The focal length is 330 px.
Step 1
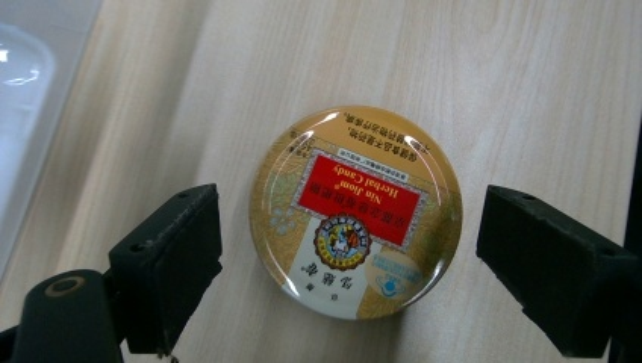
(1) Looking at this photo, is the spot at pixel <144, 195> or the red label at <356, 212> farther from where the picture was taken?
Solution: The spot at pixel <144, 195>
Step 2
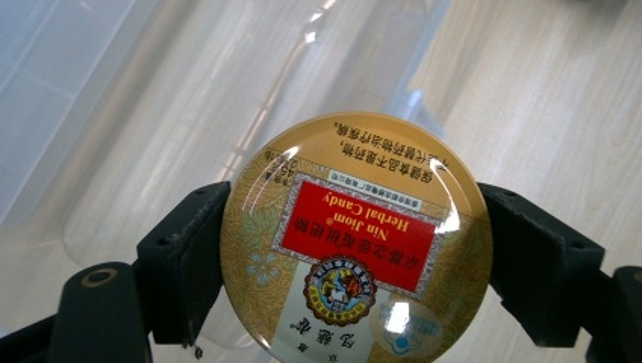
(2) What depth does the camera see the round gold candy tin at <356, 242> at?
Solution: 7.9 centimeters
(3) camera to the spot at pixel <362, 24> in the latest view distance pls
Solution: 25.0 centimeters
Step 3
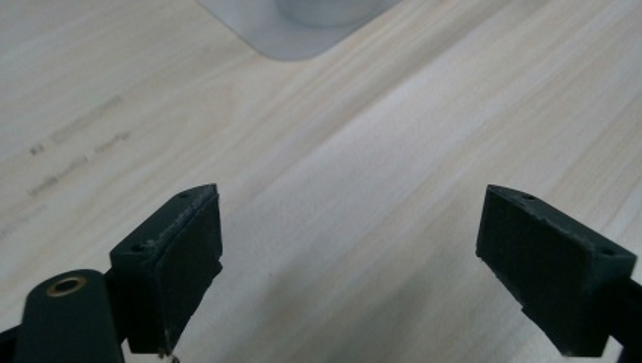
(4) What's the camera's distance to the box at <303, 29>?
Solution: 19.3 centimeters
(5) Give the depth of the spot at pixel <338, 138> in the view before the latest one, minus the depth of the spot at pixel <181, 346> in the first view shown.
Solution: -4.6 centimeters
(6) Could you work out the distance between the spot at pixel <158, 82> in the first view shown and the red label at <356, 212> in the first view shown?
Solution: 10.0 centimeters
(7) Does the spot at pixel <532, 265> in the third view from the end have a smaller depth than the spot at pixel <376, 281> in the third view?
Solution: Yes
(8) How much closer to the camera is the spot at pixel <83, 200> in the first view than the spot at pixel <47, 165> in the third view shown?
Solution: 3.2 centimeters
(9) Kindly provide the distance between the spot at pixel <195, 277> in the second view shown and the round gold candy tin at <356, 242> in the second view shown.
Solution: 3.7 centimeters
